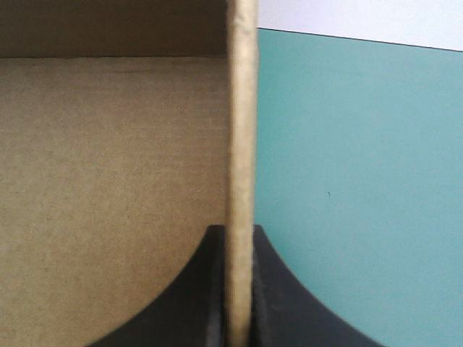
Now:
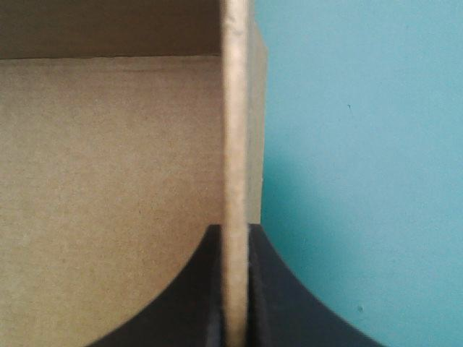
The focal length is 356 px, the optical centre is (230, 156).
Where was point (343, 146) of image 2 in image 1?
[318, 224]
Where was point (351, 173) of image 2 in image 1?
[321, 247]
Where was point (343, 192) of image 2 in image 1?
[312, 261]
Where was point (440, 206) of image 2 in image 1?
[388, 288]
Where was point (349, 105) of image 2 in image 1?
[327, 192]
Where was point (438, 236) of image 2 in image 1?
[382, 313]
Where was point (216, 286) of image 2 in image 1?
on the gripper
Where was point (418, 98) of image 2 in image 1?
[382, 198]
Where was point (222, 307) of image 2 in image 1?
on the gripper
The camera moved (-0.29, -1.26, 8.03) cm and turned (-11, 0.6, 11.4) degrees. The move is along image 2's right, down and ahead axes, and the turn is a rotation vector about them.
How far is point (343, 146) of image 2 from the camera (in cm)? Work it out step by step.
In image 1: (318, 224)
Lens distortion: small
Corrected for the turn = (318, 224) rotated by (11, -0.6, -11.4) degrees = (318, 137)
Disparity in x = 318 − 343 = -25 px
Pixels from centre = 318 − 230 = 88 px
Depth = (focal length × move right − pixels from centre × move ahead) ÷ disparity = (356 × (-0.29) − 88 × 8.03) ÷ (-25) = (-103.24 − 706.64) ÷ (-25) = -809.88 ÷ (-25) = 32.4 cm
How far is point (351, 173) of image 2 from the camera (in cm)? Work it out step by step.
In image 1: (321, 247)
Lens distortion: small
Corrected for the turn = (321, 247) rotated by (11, -0.6, -11.4) degrees = (324, 158)
Disparity in x = 324 − 351 = -27 px
Pixels from centre = 324 − 230 = 94 px
Depth = (focal length × move right − pixels from centre × move ahead) ÷ disparity = (356 × (-0.29) − 94 × 8.03) ÷ (-27) = (-103.24 − 754.82) ÷ (-27) = -858.06 ÷ (-27) = 31.8 cm
